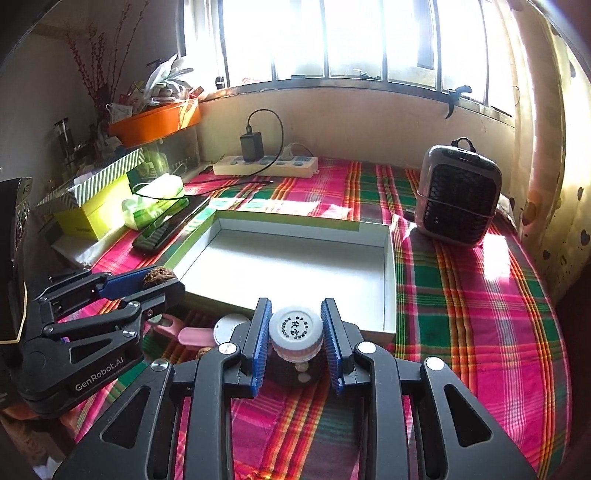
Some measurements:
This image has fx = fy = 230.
Tell me: the white printed cap at <296, 327> or the walnut at <159, 275>, which is nearer the camera? Use a full sentence.
Answer:
Of the walnut at <159, 275> and the white printed cap at <296, 327>, the one nearer the lens is the white printed cap.
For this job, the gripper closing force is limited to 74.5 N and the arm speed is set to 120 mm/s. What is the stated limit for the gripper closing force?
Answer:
The gripper closing force is limited to 74.5 N.
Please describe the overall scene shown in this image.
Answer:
Black robotic grippers reach over a table covered with a brightly coloured plaid cloth, where a shallow white box lies open. A power strip, a dark portable appliance and assorted household items surround the box. A window with a curtain to its right stands behind the table.
Is the distance from the camera to the point at <192, 334> greater than the distance to the surface at <306, 291>? True or false?
Answer:
False
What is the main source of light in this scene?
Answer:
Daylight from the window
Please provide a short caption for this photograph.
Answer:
Robot grippers over a plaid-covered table
Tell me how far into the scene the surface at <426, 247> sits, measured from the camera. (Unit: cm) Use a full sentence.
Answer:
From the viewpoint of this photo, the surface at <426, 247> is 27.1 centimetres away.
